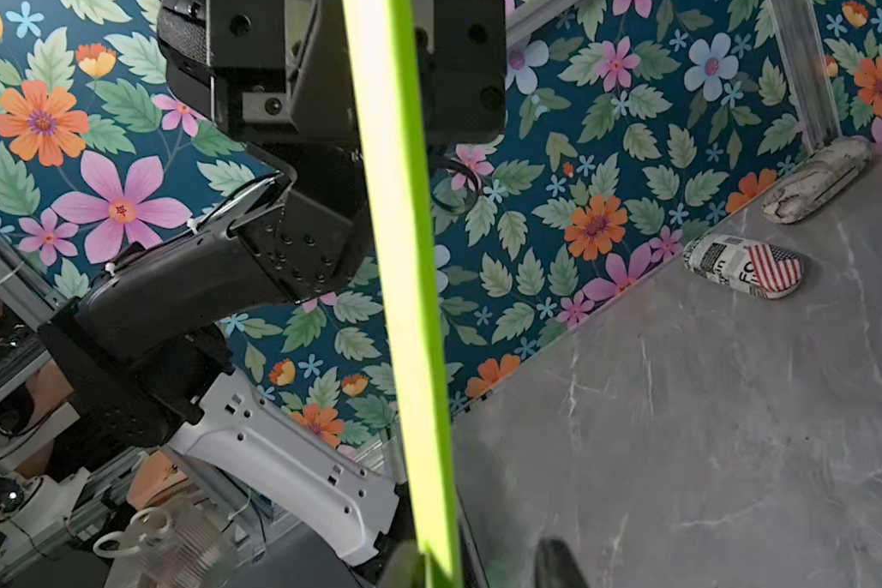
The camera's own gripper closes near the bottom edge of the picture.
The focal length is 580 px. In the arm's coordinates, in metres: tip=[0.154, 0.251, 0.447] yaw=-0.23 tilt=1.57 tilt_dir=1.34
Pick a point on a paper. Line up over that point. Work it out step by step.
Paper: at (388, 190)
Spot straight below the gripper: below the picture
Error right in the picture ≈ 0.020 m
Error up in the picture ≈ 0.003 m
Picture right, in the arm's axes = (cos(yaw), sin(yaw)) = (cos(-0.23), sin(-0.23)) = (0.974, -0.228)
Picture up, in the arm's axes = (-sin(yaw), cos(yaw)) = (0.228, 0.974)
Move = error right * picture right + error up * picture up = 0.020 * (0.974, -0.228) + 0.003 * (0.228, 0.974) = (0.020, -0.002) m
Goal = tip + move = (0.154, 0.251) + (0.020, -0.002) = (0.174, 0.249) m
Distance to move = sqrt(0.020^2 + (-0.002)^2) = 0.02010 m
Lined up before moving (within 0.02 m)? 0.02010 >= 0.02, so no
